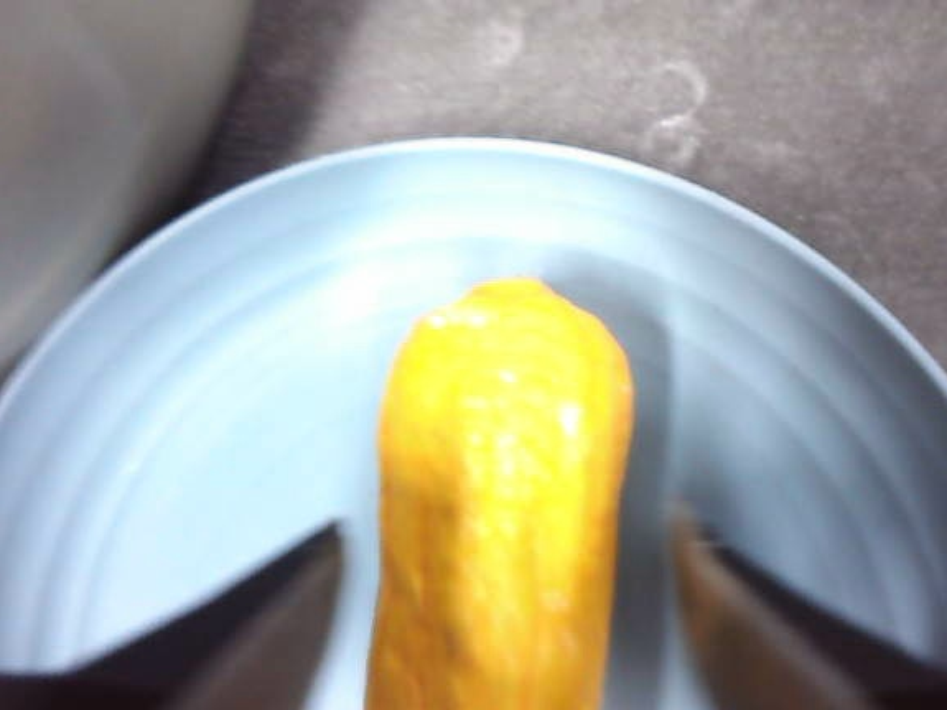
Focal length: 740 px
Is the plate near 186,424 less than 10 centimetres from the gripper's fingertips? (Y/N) Y
